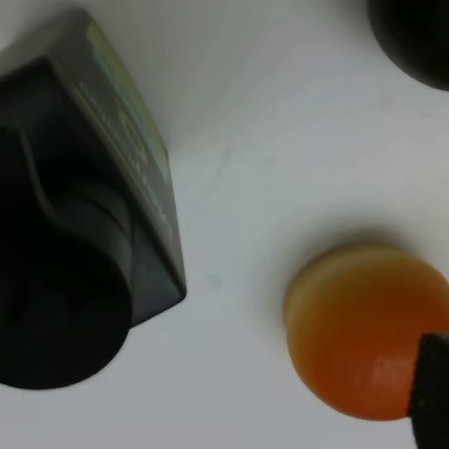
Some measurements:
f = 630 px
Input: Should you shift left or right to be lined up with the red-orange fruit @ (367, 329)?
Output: Right.
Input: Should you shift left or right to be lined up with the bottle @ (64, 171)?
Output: Left.
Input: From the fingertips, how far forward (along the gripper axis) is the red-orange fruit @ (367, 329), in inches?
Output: 3.4 inches from the fingertips.
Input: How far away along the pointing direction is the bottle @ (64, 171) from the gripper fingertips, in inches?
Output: 1.3 inches along the approach axis.
